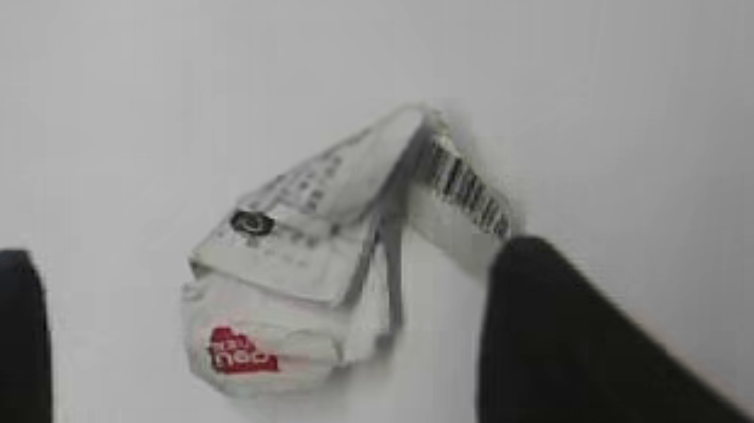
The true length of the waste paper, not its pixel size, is 0.08 metres.
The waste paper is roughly 0.05 metres across.
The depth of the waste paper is 0.27 metres.
